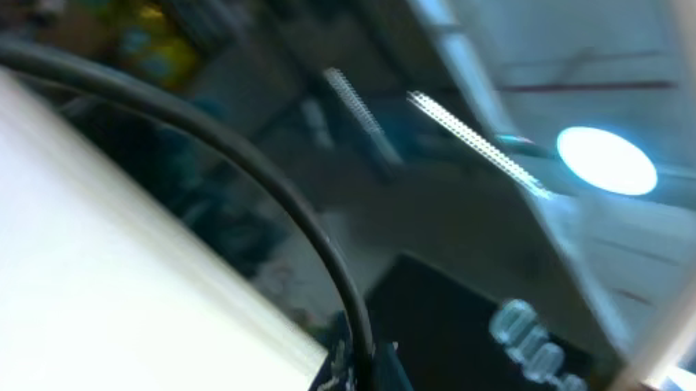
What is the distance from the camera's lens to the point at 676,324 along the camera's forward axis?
1.06 m

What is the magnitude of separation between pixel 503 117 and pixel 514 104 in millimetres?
81

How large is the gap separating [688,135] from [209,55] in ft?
6.63

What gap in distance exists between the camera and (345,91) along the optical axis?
7.339 feet

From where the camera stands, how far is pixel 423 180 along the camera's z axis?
2358 millimetres

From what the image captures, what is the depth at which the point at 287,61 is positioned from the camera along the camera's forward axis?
2180 mm

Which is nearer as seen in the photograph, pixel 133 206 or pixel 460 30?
pixel 133 206

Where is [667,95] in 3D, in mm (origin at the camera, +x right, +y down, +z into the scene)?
(1152, -362, 1540)

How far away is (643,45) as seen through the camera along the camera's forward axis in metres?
1.43

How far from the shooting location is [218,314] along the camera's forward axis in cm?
54.8

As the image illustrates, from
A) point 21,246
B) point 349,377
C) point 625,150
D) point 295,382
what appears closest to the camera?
point 349,377

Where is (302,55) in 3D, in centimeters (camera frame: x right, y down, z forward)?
(-21.6, -67.5, 218.2)

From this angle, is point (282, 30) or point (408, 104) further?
point (408, 104)

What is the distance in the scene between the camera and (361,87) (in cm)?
224.1

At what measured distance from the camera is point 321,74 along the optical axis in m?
2.21

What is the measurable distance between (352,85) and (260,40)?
482 mm

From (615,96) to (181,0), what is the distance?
6.232ft

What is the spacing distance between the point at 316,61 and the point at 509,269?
59.77 inches

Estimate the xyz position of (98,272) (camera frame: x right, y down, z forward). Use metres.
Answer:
(-0.266, 0.082, 0.485)

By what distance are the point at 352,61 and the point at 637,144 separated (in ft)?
4.45

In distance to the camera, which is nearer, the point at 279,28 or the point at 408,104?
the point at 279,28

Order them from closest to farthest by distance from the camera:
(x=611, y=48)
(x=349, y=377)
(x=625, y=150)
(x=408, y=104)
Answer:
(x=349, y=377) → (x=611, y=48) → (x=625, y=150) → (x=408, y=104)

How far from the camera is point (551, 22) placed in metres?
1.70
